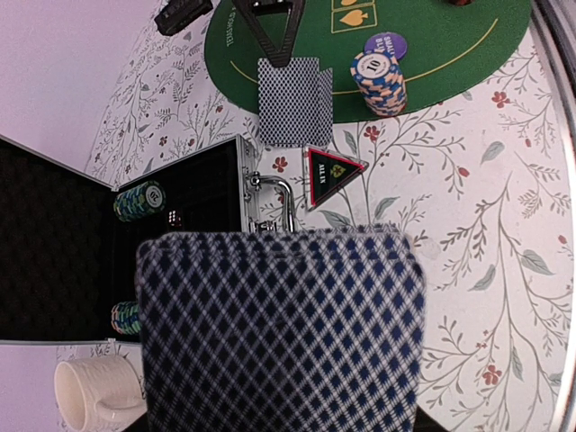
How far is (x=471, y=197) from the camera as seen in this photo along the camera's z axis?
8.62 inches

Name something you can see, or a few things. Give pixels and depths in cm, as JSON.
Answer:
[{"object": "card deck", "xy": [279, 328], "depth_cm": 5.5}]

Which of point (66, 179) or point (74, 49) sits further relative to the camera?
point (74, 49)

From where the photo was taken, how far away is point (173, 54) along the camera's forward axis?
46.5 centimetres

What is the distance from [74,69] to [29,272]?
1.385 feet

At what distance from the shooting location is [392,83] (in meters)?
0.23

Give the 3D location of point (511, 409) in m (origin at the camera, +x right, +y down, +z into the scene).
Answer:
(0.176, 0.154, 0.159)

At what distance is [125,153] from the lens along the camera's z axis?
0.44 m

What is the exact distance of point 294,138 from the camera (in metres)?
0.29

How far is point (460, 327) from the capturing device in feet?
0.65

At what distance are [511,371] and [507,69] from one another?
0.886ft

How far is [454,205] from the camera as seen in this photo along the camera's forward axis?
0.22 m

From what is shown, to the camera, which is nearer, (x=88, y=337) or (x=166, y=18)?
(x=166, y=18)

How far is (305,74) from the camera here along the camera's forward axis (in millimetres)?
279

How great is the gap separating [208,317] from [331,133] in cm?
25.8

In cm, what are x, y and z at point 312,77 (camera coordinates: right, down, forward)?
(2.7, -13.1, 28.1)

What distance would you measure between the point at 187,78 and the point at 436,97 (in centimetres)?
34.9

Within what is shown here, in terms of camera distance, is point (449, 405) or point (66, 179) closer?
point (449, 405)
